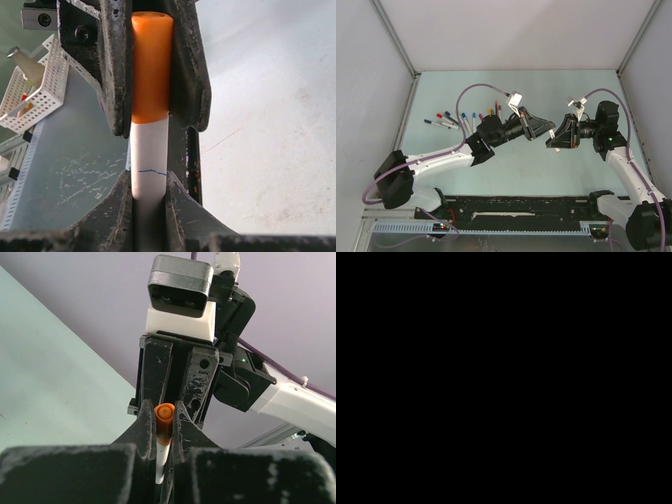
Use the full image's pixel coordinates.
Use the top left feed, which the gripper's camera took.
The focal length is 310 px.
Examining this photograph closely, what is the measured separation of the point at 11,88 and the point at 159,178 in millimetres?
1007

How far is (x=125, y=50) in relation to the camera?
75 millimetres

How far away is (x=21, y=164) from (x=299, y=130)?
0.697 meters

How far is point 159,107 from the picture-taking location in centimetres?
8.8

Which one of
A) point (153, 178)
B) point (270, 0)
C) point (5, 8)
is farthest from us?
point (5, 8)

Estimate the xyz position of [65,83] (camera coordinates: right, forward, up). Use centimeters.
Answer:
(-31.1, 91.1, 12.9)

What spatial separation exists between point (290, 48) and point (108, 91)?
1.578ft

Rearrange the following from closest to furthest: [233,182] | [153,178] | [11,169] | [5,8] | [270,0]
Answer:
[153,178]
[233,182]
[270,0]
[11,169]
[5,8]

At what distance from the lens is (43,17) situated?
0.143 m

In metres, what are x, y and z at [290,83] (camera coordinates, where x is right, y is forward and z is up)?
(0.180, 0.462, 0.062)

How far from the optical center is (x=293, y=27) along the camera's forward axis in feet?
1.715

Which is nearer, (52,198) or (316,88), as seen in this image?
(316,88)

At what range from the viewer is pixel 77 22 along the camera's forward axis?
13.0 cm

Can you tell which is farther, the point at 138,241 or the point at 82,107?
the point at 82,107

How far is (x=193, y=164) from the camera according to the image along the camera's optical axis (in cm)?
48.3

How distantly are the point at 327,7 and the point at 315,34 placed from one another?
0.191ft

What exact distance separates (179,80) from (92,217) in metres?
0.046

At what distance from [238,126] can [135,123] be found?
0.398 m

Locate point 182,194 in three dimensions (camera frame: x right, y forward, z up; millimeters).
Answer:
(5, 106, -24)

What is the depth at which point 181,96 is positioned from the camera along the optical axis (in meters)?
0.081

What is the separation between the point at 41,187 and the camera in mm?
681

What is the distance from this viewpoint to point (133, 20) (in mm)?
78

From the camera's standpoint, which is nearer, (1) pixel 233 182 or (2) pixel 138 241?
(2) pixel 138 241
